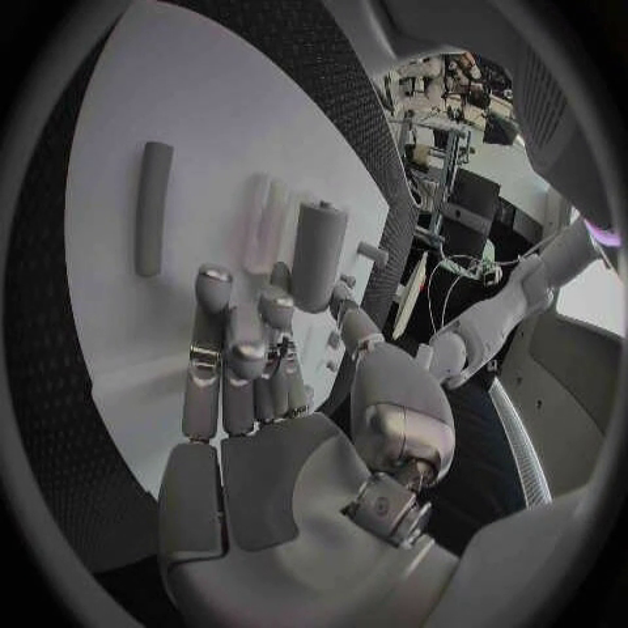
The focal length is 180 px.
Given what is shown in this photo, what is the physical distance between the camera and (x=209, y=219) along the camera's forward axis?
0.294ft

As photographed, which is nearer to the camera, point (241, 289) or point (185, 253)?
point (185, 253)

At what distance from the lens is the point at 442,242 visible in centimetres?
87.7

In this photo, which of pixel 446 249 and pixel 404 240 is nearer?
pixel 404 240

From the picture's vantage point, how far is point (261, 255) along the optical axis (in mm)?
127

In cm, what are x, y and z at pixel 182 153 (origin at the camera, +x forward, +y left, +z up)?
(6.3, 6.7, 6.7)

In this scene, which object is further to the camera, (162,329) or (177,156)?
(162,329)

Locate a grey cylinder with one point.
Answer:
[318,255]

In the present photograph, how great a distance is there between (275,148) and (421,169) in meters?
1.321

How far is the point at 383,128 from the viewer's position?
0.191 m

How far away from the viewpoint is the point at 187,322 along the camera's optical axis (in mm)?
100

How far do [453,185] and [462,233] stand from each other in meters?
0.271

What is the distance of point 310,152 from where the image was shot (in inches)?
4.81

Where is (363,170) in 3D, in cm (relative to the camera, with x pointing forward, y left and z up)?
(18.4, -6.6, 14.1)

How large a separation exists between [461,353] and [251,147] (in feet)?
1.329

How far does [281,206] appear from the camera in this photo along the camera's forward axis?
0.408ft

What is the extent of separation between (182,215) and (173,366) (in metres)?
0.080

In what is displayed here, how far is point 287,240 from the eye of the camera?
0.140 metres
